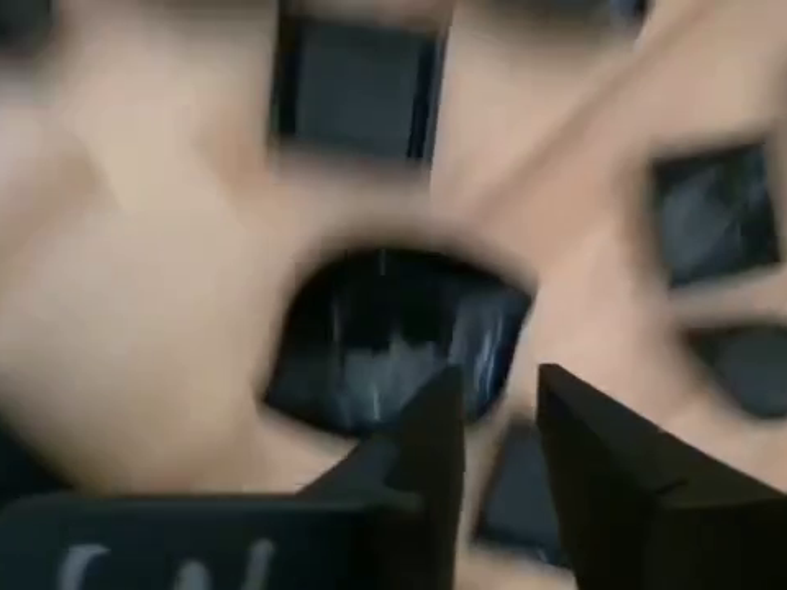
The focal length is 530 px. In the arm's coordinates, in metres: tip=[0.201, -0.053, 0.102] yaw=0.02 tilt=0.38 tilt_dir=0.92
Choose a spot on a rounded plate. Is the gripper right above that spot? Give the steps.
Rounded plate: at (391, 335)
Going straight down, the gripper lands at: (424, 337)
Gap right in the picture ≈ -0.012 m
Gap up in the picture ≈ 0.001 m
Picture right, in the arm's axes = (cos(yaw), sin(yaw)) = (cos(0.02), sin(0.02)) = (1.000, 0.020)
Picture up, in the arm's axes = (-sin(yaw), cos(yaw)) = (-0.020, 1.000)
Move = gap right × picture right + gap up × picture up = -0.012 × (1.000, 0.020) + 0.001 × (-0.020, 1.000) = (-0.012, 0.001) m
Goal = tip + move = (0.201, -0.053) + (-0.012, 0.001) = (0.189, -0.052) m
Length of the move = √((-0.012)² + 0.001²) = 0.012 m
Lined up (within 0.02 m)? 0.012 < 0.02, so yes
